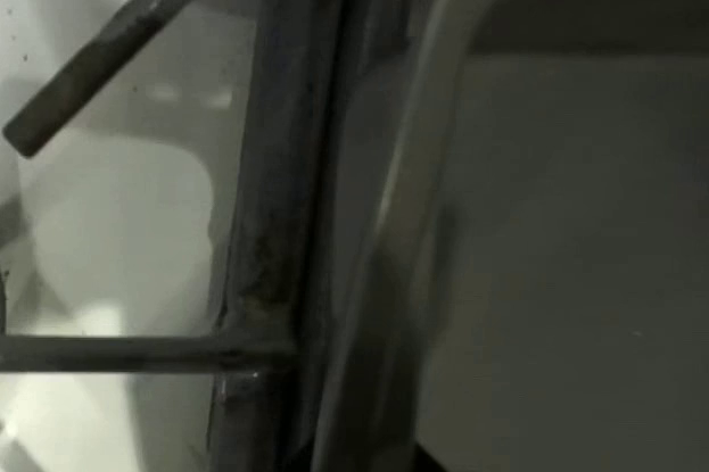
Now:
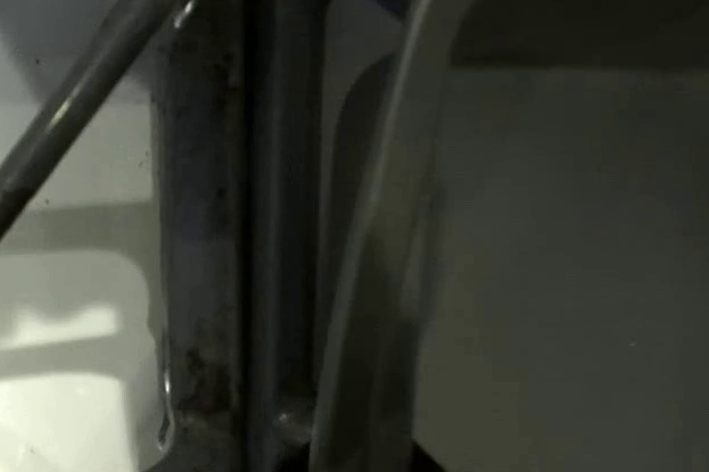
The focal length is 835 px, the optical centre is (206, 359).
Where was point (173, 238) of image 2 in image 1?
[258, 127]
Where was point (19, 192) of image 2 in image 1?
[150, 22]
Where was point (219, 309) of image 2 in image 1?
[292, 202]
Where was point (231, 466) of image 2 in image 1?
[282, 359]
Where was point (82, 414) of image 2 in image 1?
[135, 305]
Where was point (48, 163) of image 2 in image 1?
out of view
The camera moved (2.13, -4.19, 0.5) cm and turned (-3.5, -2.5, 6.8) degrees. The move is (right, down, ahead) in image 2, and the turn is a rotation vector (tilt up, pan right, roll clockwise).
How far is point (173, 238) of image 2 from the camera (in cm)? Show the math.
Match in image 1: (258, 127)
Lens distortion: small
Without the rotation = (258, 127) rotated by (3.5, 2.5, -6.8) degrees = (264, 63)
Disparity in y = 63 - 238 = -175 px
Pixels from centre = 63 - 359 = -296 px
Depth = (focal length * move down - pixels from centre * move ahead) / disparity = (835 * (-4.19) - (-296) * 0.5) / (-175) = (-3498.65 - (-148)) / (-175) = -3350.65 / (-175) = 19.1 cm
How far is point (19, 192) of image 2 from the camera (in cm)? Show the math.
Match in image 1: (150, 22)
Lens distortion: small
Without the rotation = (150, 22) rotated by (3.5, 2.5, -6.8) degrees = (142, -30)
Disparity in y = -30 - 192 = -222 px
Pixels from centre = -30 - 359 = -389 px
Depth = (focal length * move down - pixels from centre * move ahead) / disparity = (835 * (-4.19) - (-389) * 0.5) / (-222) = (-3498.65 - (-194.5)) / (-222) = -3304.15 / (-222) = 14.9 cm
